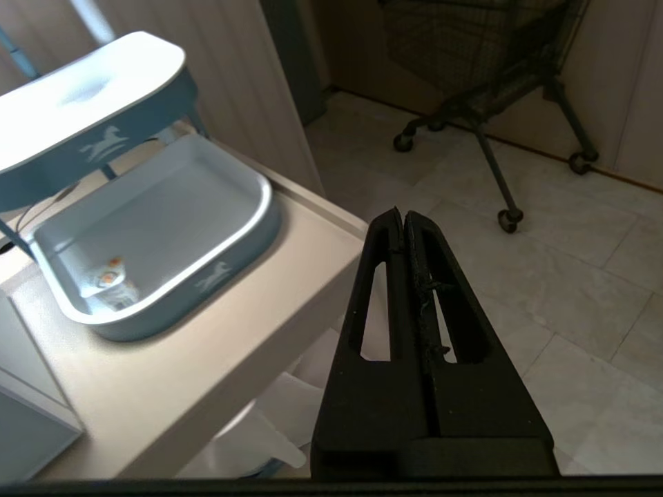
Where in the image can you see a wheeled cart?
(496, 170)

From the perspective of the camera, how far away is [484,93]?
1623 millimetres

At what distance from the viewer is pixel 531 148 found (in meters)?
2.034

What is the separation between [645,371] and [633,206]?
718 millimetres

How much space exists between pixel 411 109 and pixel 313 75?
59.2 centimetres

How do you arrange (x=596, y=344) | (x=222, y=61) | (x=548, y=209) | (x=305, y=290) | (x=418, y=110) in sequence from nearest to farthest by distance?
1. (x=305, y=290)
2. (x=222, y=61)
3. (x=596, y=344)
4. (x=548, y=209)
5. (x=418, y=110)

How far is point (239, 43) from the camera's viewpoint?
3.658ft

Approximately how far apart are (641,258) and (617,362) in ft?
1.477

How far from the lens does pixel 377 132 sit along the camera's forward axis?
240.6 centimetres

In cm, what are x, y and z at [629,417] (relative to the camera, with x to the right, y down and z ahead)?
(89.5, 50.8, 126.7)

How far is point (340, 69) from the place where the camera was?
2624 mm

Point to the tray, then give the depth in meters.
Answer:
[197,276], 0.642 meters

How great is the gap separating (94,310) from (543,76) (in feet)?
5.533

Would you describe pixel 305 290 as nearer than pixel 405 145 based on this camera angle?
Yes

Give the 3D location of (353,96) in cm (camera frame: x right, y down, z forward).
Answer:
(13.6, -91.0, 267.4)

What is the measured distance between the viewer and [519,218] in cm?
175.0

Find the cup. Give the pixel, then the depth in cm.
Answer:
(108, 285), 64.8 cm

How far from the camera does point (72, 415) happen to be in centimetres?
56.9

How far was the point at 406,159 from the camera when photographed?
221.3cm

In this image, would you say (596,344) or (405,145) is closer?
(596,344)
